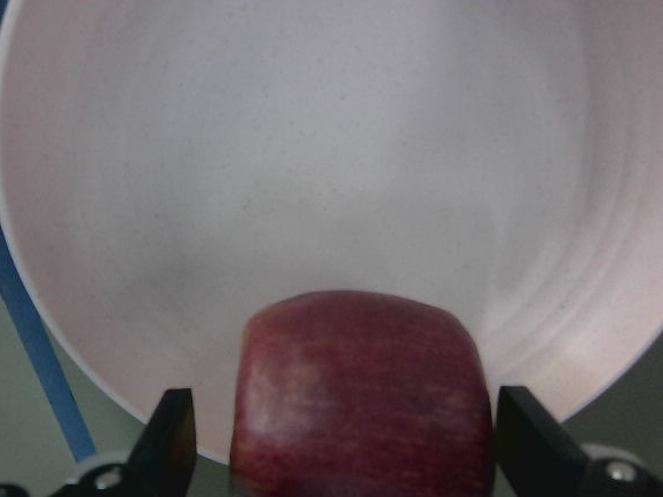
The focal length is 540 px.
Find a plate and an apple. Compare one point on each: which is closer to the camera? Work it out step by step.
Plate: pixel (206, 163), depth ≈ 16.0 cm
Apple: pixel (361, 447), depth ≈ 11.8 cm
Compare the depths: 11.8 < 16.0
Answer: apple
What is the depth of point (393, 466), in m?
0.117
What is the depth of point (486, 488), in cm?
12.3
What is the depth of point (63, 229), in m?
0.153
